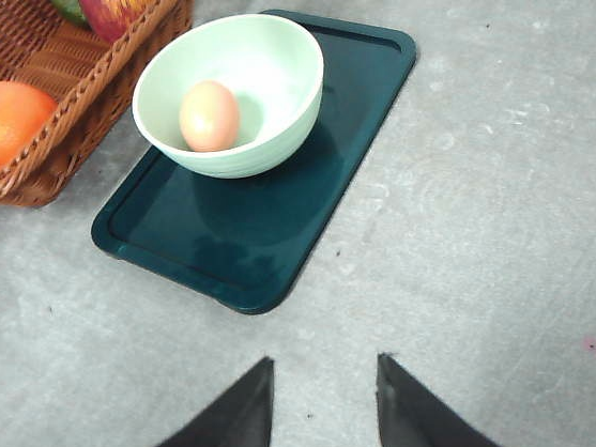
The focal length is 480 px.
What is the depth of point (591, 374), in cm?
26.5
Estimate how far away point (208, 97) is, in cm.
34.4
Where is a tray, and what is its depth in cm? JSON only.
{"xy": [294, 204], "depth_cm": 34.3}
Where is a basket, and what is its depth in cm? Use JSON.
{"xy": [36, 64], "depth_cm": 46.7}
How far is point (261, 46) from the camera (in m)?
0.37
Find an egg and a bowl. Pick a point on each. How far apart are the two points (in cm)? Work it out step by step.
Egg: pixel (209, 117), depth ≈ 34.0 cm
Bowl: pixel (262, 75), depth ≈ 37.6 cm
Gap across the image ≈ 5.4 cm
Depth gap = 37.6 - 34.0 = 3.6 cm
Straight-line distance = sqrt(gap across the image^2 + depth gap^2) = sqrt(5.4^2 + 3.6^2) = 6.5 cm
